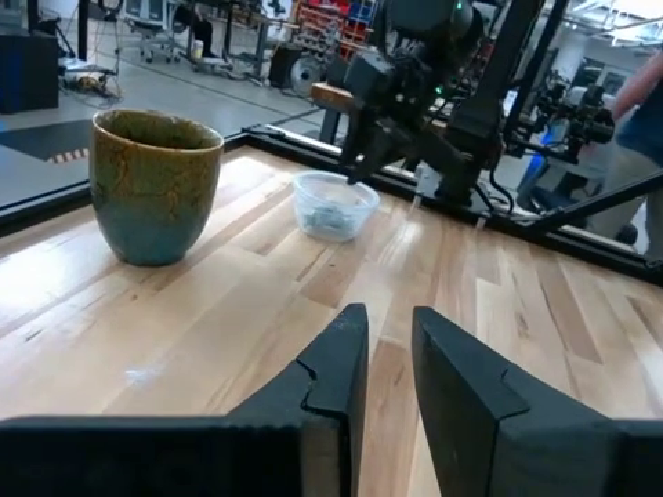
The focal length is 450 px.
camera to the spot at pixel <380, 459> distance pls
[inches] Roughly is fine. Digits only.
11
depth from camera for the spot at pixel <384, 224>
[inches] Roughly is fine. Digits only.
26
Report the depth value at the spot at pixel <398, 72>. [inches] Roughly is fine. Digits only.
17
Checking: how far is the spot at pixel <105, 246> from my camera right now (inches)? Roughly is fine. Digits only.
17
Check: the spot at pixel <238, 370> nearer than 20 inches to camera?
yes
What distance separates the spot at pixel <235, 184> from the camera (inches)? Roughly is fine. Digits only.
26
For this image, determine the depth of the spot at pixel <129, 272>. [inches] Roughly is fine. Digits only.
16
